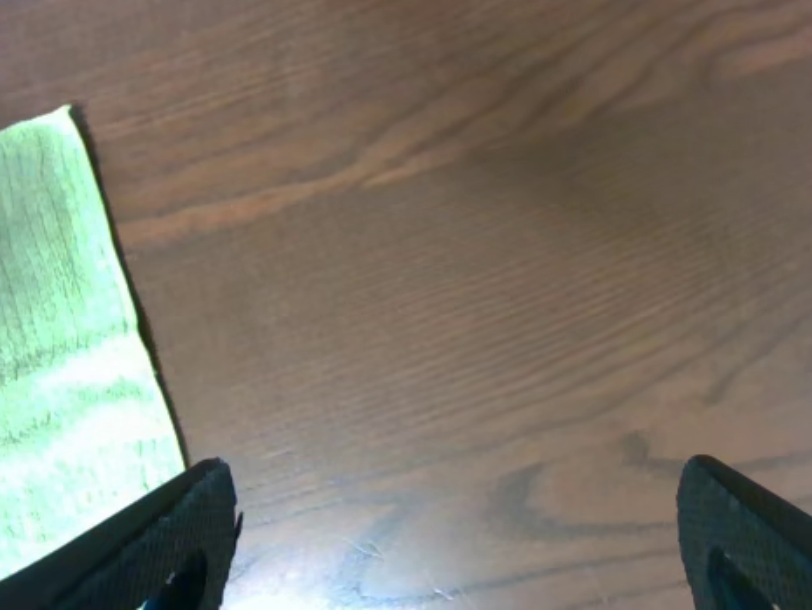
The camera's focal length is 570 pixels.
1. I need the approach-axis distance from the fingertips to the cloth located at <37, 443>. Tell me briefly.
Looks like 17.7 centimetres.
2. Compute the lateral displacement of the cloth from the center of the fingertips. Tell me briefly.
About 23.1 centimetres left, I think.
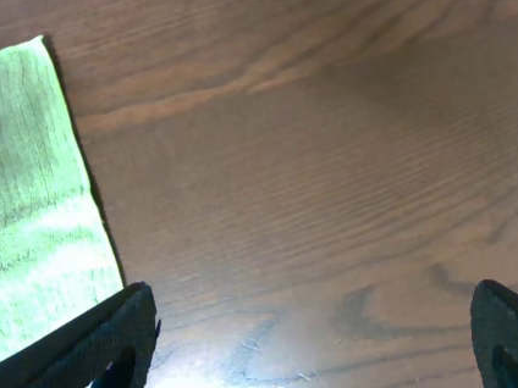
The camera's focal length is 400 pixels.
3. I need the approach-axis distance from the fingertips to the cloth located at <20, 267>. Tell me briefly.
Looks like 17.8 centimetres.
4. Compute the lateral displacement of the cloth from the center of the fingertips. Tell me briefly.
About 23.1 centimetres left, I think.
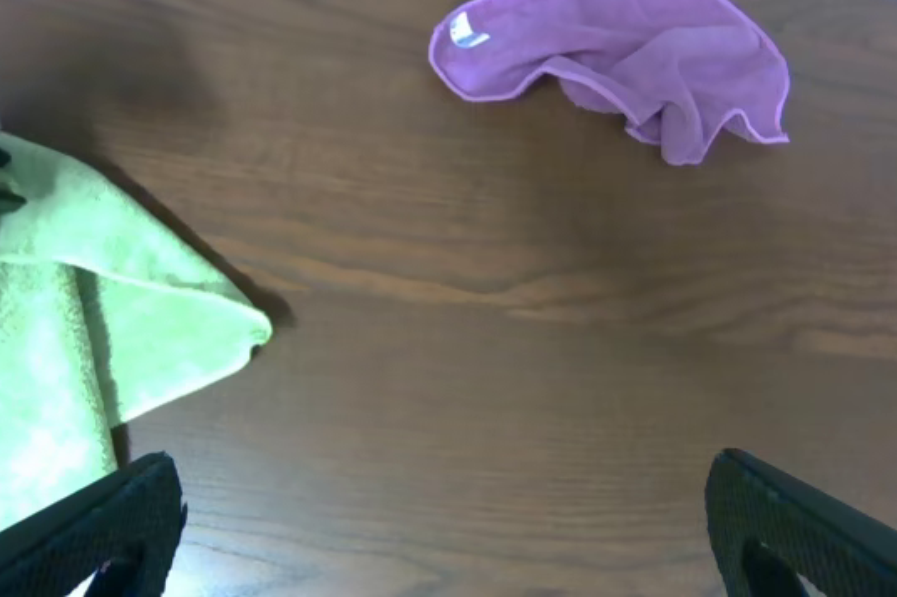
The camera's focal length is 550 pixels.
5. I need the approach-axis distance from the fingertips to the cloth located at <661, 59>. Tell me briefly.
Looks like 35.5 centimetres.
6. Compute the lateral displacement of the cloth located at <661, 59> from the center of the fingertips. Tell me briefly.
About 16.1 centimetres right, I think.
